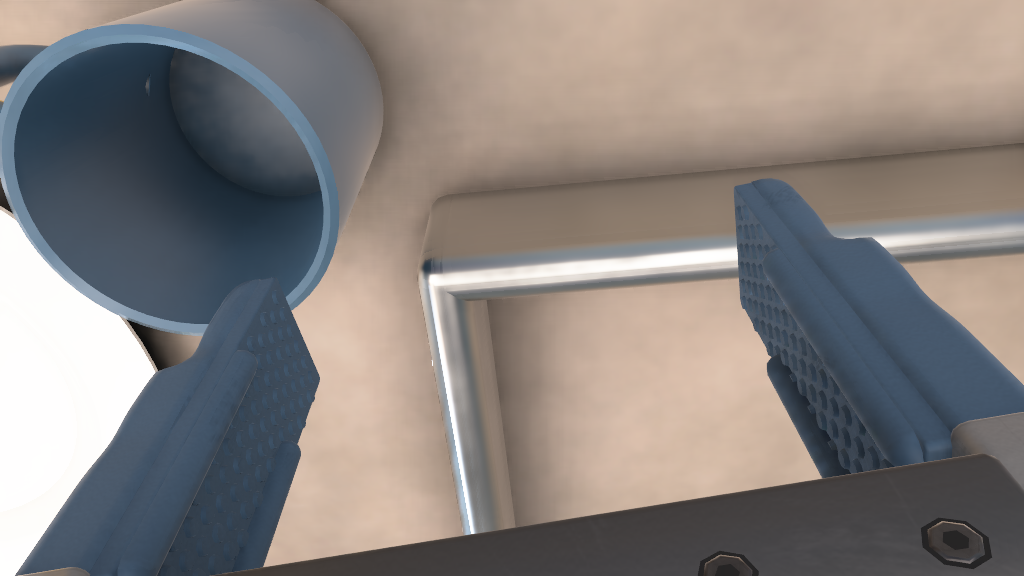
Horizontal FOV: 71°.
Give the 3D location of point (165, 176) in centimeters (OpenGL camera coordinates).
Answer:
(-11.9, 3.8, -24.5)

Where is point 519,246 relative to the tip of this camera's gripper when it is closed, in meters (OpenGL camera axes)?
(0.002, 0.014, -0.084)

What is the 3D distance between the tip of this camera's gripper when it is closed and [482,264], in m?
0.082

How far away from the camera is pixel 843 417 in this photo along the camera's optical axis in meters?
0.100

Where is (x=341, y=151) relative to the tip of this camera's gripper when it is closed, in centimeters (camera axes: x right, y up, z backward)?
(-4.5, 3.6, -3.7)

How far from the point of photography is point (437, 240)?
9.77 inches

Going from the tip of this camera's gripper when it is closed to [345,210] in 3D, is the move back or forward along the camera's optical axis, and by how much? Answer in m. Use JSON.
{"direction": "forward", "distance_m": 0.041}

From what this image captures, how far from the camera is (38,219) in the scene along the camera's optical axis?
0.614 feet

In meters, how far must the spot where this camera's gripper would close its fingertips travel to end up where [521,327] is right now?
0.162

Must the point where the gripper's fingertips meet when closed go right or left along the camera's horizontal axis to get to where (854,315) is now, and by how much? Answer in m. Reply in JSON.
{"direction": "right", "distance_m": 0.047}

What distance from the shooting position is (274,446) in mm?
134

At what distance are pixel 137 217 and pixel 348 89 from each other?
0.257ft

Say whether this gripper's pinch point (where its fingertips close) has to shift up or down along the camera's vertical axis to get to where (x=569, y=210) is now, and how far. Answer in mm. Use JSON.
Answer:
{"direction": "up", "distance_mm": 28}

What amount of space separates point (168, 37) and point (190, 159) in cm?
10.9

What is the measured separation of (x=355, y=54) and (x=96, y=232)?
0.317 ft

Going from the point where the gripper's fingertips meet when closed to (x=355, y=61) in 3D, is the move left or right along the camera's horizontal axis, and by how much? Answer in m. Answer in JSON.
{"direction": "left", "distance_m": 0.051}

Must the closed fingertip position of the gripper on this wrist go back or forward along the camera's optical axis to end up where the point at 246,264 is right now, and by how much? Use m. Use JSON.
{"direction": "forward", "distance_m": 0.077}

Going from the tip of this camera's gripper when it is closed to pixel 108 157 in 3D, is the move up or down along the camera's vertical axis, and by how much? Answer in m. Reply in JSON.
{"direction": "up", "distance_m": 0.040}

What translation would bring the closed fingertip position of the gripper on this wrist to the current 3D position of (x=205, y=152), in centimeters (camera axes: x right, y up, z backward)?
(-11.5, 5.1, -11.5)

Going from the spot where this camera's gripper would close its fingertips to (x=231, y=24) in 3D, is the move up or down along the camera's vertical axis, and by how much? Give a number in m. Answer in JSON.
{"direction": "up", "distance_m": 0.067}
